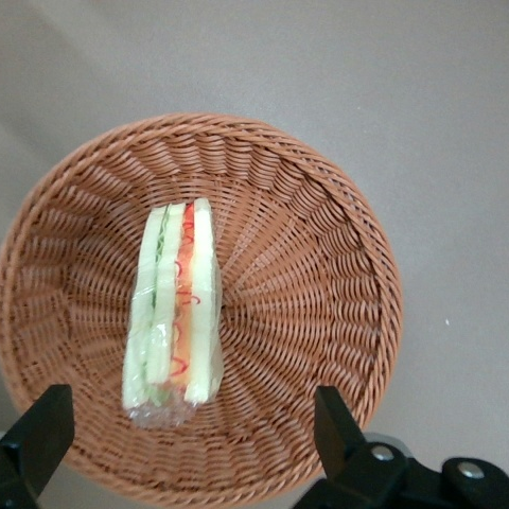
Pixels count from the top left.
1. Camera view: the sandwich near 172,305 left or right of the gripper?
left
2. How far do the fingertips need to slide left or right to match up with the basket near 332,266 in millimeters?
right by 97
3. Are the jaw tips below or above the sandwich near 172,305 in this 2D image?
below
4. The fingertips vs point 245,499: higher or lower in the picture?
higher
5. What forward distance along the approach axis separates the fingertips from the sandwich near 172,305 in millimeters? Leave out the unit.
89
